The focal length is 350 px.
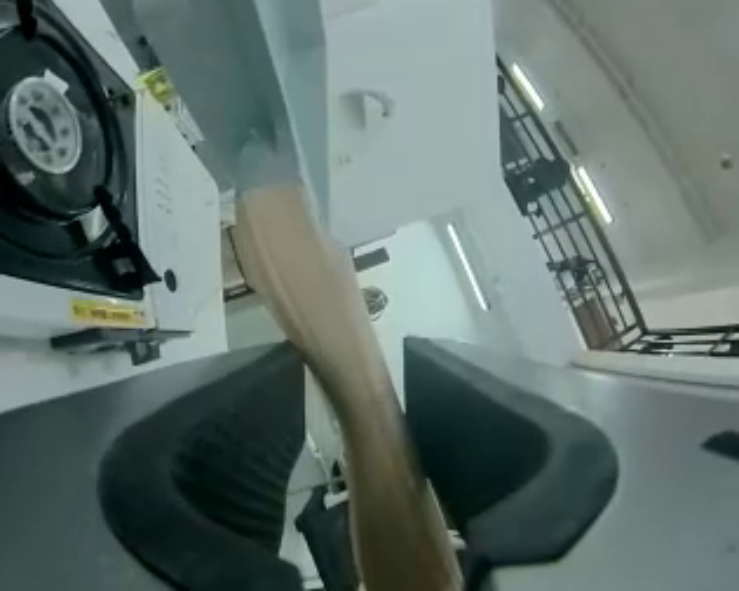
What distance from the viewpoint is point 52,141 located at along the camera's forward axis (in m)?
0.169

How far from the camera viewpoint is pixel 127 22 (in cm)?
163.9

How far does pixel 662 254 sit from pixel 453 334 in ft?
11.517

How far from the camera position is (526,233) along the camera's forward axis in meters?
3.806

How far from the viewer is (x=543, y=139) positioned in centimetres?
395.6

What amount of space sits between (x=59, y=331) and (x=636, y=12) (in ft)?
19.739

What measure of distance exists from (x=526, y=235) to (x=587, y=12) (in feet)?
12.707

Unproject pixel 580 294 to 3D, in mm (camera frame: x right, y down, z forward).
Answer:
(2363, 101, 3804)

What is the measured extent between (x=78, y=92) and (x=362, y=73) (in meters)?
2.472

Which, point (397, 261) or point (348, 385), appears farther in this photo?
point (397, 261)

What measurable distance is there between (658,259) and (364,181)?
16.921ft

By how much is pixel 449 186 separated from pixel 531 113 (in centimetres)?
272.0

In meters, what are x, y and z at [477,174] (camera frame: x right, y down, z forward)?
(0.754, -0.792, 2.275)

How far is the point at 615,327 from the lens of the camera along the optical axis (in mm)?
3744

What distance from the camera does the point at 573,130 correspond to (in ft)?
17.531

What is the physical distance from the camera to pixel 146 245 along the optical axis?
0.272 meters

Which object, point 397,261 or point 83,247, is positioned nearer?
point 83,247

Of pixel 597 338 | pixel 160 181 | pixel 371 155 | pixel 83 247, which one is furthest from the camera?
pixel 597 338

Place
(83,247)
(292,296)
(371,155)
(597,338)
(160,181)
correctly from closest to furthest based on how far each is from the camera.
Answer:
(292,296), (83,247), (160,181), (371,155), (597,338)

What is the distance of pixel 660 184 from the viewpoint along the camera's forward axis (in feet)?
13.976

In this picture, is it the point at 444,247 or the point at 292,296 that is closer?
the point at 292,296

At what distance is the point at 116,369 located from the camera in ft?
1.026

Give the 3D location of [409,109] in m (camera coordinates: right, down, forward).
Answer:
(0.299, -1.280, 2.218)
